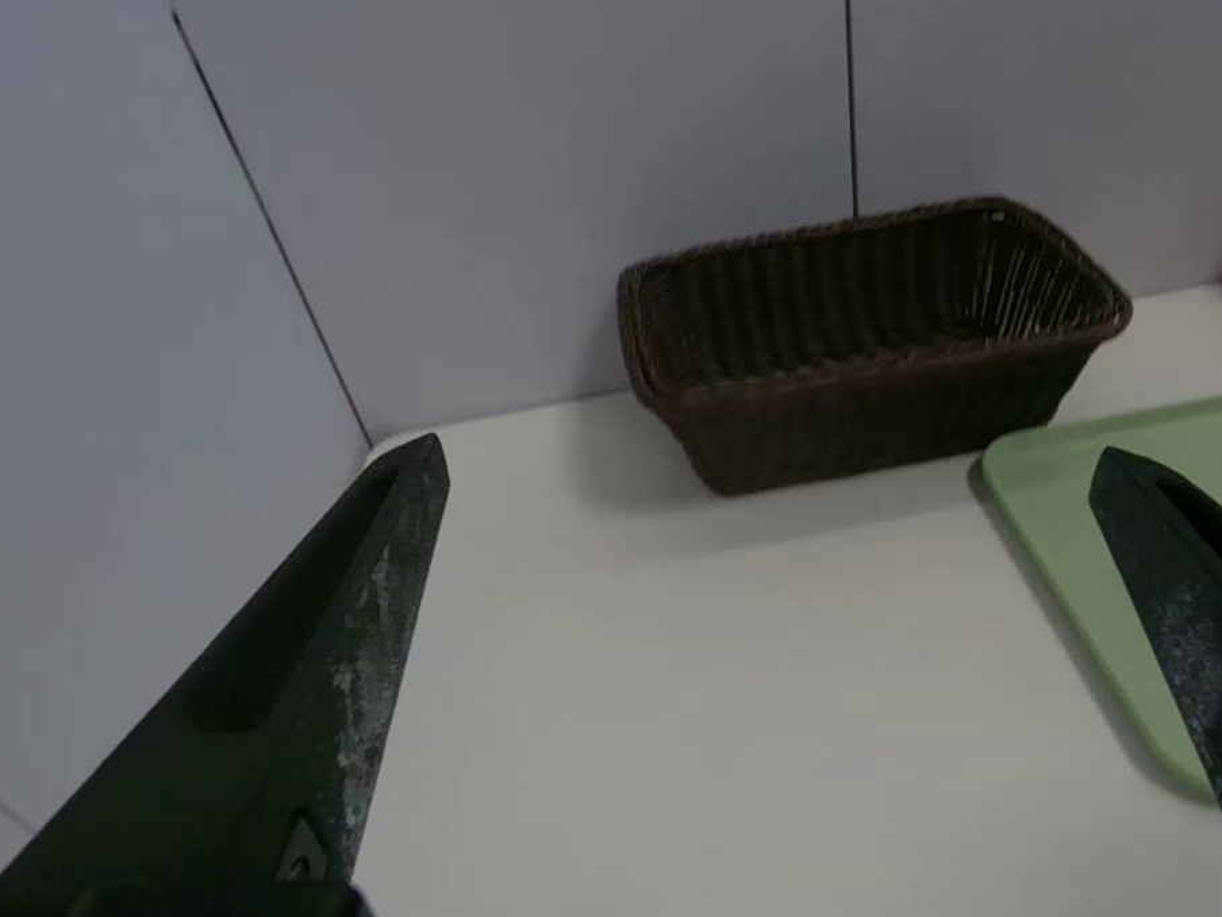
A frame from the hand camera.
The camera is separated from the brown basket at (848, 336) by 66 cm.
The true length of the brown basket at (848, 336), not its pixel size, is 29 cm.
